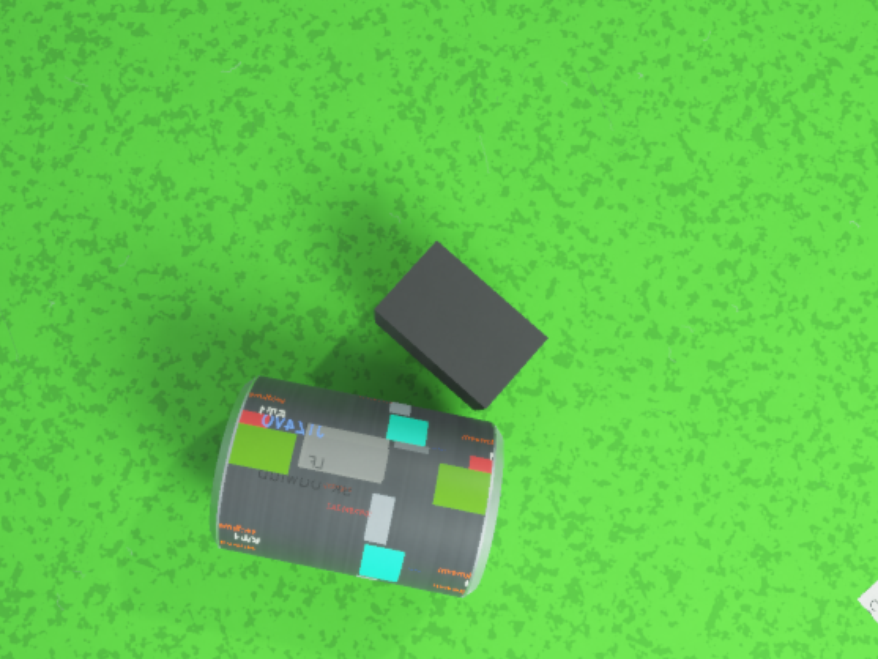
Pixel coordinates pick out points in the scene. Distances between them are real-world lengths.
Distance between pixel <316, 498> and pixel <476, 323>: 10.0 cm
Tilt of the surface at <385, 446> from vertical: 60°
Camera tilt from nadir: 8°
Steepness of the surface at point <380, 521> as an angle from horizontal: 15°
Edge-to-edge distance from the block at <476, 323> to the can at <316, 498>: 0.5 cm
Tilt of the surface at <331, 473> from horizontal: 7°
